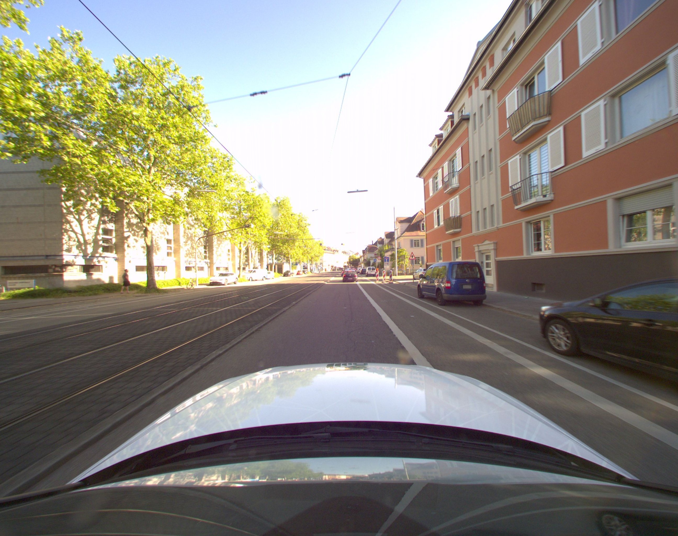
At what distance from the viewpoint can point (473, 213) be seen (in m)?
16.1

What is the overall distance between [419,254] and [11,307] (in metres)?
45.3

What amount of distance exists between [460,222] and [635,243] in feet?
35.4

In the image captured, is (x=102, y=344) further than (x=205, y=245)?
No

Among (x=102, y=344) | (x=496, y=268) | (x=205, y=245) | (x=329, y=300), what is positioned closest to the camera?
(x=102, y=344)

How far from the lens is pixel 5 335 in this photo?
243 inches

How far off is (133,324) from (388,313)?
750 cm

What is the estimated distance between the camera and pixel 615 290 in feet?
12.3

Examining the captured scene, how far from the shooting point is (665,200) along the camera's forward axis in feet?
21.7

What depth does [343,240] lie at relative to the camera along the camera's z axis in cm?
4426

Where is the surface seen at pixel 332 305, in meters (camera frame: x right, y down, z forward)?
(-0.47, 1.61, 10.66)

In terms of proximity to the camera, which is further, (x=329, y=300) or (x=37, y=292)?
(x=37, y=292)

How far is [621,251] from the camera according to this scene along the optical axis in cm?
749

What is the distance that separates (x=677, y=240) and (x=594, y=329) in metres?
5.31

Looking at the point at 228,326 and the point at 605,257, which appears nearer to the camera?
the point at 228,326

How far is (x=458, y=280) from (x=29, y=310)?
20.3 meters

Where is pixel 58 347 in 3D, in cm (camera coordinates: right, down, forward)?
(-566, 158, 503)

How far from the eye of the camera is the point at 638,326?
3288 mm

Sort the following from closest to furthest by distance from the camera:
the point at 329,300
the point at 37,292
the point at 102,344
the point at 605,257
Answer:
the point at 102,344 → the point at 605,257 → the point at 329,300 → the point at 37,292

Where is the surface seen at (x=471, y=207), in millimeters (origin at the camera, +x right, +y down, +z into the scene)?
(8284, -3787, 16499)

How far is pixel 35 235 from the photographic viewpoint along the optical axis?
60.2 ft

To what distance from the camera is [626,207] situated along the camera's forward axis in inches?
297

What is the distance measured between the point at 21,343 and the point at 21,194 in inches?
871
